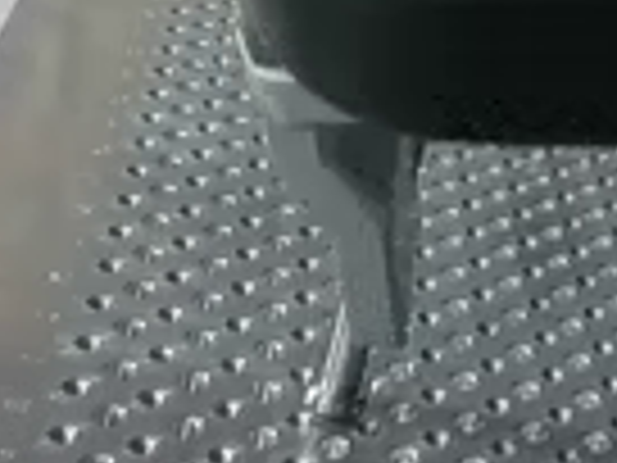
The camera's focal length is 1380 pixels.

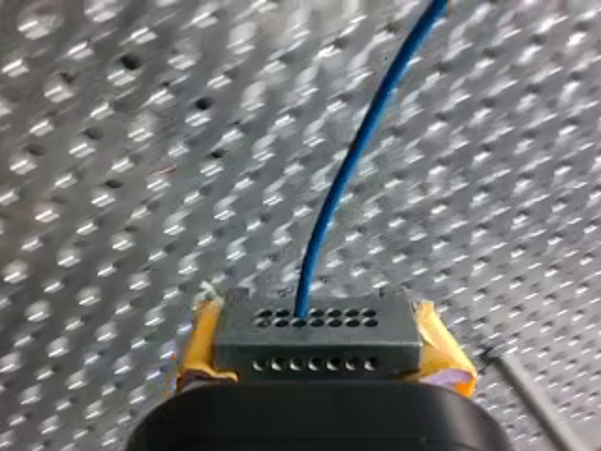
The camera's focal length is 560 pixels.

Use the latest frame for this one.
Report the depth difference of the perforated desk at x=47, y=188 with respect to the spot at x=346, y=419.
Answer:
by 12 centimetres
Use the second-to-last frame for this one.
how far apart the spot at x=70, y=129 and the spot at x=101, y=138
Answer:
About 1 centimetre.
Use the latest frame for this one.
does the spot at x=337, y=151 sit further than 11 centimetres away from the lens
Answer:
yep
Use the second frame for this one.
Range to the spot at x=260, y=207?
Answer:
I'd say 23 centimetres.
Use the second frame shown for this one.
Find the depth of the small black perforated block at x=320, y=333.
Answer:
11 centimetres from the camera.
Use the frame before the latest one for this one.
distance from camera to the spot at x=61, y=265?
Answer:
Its depth is about 44 centimetres.
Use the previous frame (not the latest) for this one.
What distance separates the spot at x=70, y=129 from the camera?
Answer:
The camera is 51 centimetres from the spot at x=70, y=129.
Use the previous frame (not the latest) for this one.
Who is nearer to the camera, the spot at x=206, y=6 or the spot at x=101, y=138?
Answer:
Pretty sure it's the spot at x=101, y=138.
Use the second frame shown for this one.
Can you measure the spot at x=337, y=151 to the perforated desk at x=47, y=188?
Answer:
11 centimetres or so.
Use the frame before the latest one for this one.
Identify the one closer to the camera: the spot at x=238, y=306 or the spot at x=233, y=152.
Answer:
I'd say the spot at x=238, y=306.
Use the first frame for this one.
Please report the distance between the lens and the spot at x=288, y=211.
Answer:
I'd estimate 49 centimetres.
